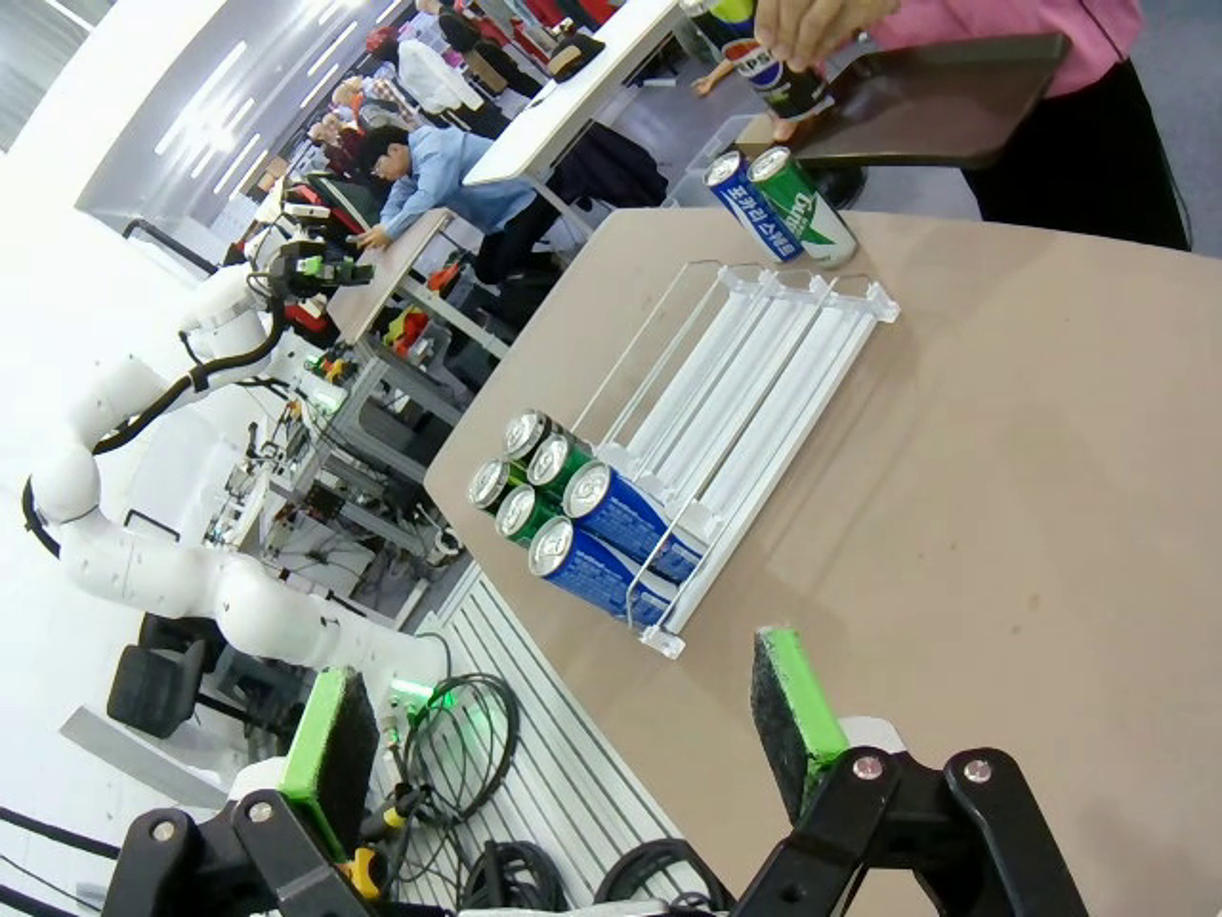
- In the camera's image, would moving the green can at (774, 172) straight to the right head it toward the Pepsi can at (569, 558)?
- no
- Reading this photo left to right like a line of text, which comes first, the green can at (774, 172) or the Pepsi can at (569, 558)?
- the Pepsi can
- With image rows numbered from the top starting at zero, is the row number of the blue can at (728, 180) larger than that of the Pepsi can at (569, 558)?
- no
